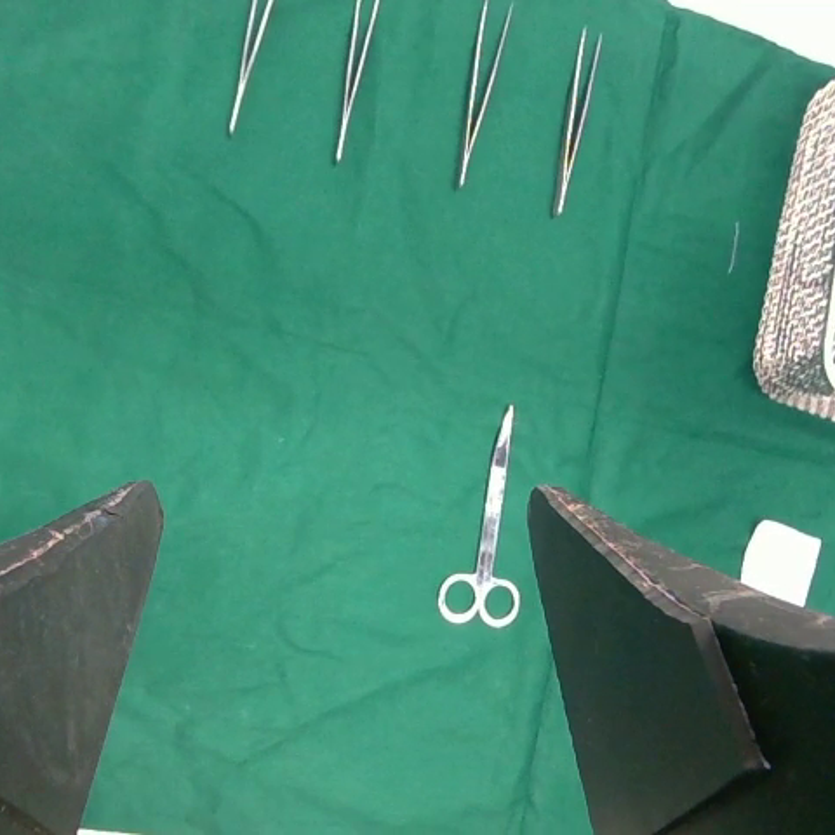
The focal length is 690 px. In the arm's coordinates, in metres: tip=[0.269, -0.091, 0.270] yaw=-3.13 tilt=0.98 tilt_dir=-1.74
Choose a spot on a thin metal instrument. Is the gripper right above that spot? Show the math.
Thin metal instrument: pixel (474, 117)
Going straight down, the gripper lands at: (247, 485)
Gap right in the image ~ 0.139 m
Gap up in the image ~ 0.235 m
Image right, in the arm's axes = (cos(yaw), sin(yaw)) = (cos(-3.13), sin(-3.13)) = (-1.000, -0.012)
Image up, in the arm's axes = (-sin(yaw), cos(yaw)) = (0.012, -1.000)
Move = gap right * image right + gap up * image up = 0.139 * (-1.000, -0.012) + 0.235 * (0.012, -1.000) = (-0.136, -0.237) m
Target = tip + move = (0.269, -0.091) + (-0.136, -0.237) = (0.133, -0.328) m
Distance to move = sqrt((-0.136)**2 + (-0.237)**2) = 0.273 m
Lined up (within 0.02 m)? 0.273 >= 0.02, so no
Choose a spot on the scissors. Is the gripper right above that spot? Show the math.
Scissors: pixel (480, 581)
Going straight down, the gripper lands at: (247, 485)
Gap right in the image ~ 0.143 m
Gap up in the image ~ -0.060 m
Image right, in the arm's axes = (cos(yaw), sin(yaw)) = (cos(-3.13), sin(-3.13)) = (-1.000, -0.012)
Image up, in the arm's axes = (-sin(yaw), cos(yaw)) = (0.012, -1.000)
Move = gap right * image right + gap up * image up = 0.143 * (-1.000, -0.012) + (-0.060) * (0.012, -1.000) = (-0.144, 0.058) m
Target = tip + move = (0.269, -0.091) + (-0.144, 0.058) = (0.125, -0.033) m
Distance to move = sqrt((-0.144)**2 + 0.058**2) = 0.155 m
Lined up (within 0.02 m)? 0.155 >= 0.02, so no
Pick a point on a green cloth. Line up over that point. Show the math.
Green cloth: pixel (91, 291)
Going straight down, the gripper lands at: (247, 485)
Gap right in the image ~ -0.089 m
Gap up in the image ~ 0.109 m
Image right, in the arm's axes = (cos(yaw), sin(yaw)) = (cos(-3.13), sin(-3.13)) = (-1.000, -0.012)
Image up, in the arm's axes = (-sin(yaw), cos(yaw)) = (0.012, -1.000)
Move = gap right * image right + gap up * image up = -0.089 * (-1.000, -0.012) + 0.109 * (0.012, -1.000) = (0.090, -0.108) m
Target = tip + move = (0.269, -0.091) + (0.090, -0.108) = (0.359, -0.199) m
Distance to move = sqrt(0.090**2 + (-0.108)**2) = 0.141 m
Lined up before the move (within 0.02 m)? 0.141 >= 0.02, so no
